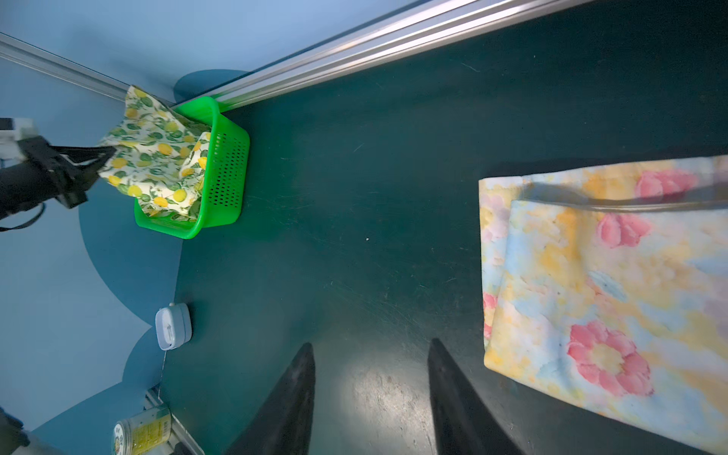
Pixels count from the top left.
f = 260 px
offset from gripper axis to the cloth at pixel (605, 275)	Right by 199 millimeters, down by 45 millimeters.
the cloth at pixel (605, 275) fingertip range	230 millimeters.
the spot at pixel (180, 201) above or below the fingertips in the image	Above.
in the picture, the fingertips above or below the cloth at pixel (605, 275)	Below.
